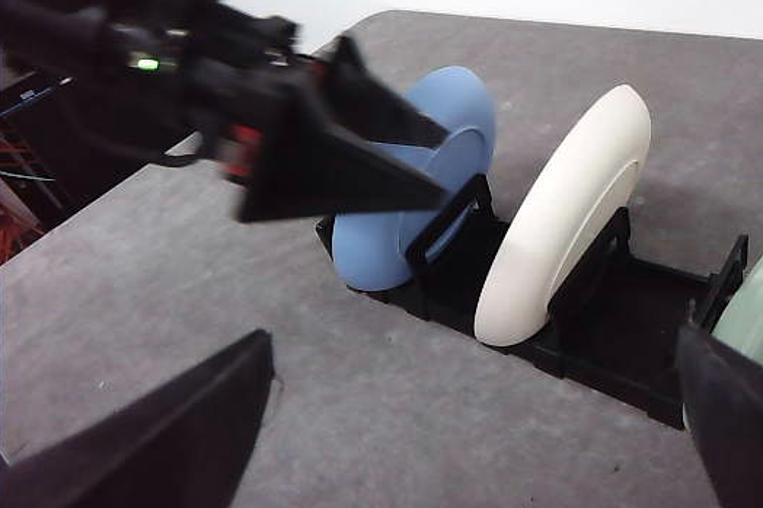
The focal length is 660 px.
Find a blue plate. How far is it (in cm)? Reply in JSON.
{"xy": [370, 240], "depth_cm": 47.1}
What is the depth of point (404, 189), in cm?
30.9
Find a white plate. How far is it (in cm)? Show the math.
Pixel: (587, 179)
Endpoints: (480, 340), (642, 100)
Span in the image = √((642 − 480)² + (340 − 100)²) = 290 px
True span ≈ 18.1 cm
Depth = focal length × true span / span in the image = 660 × 18.1 / 290 = 41.2 cm
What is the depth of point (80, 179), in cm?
164.5
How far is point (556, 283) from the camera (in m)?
0.41
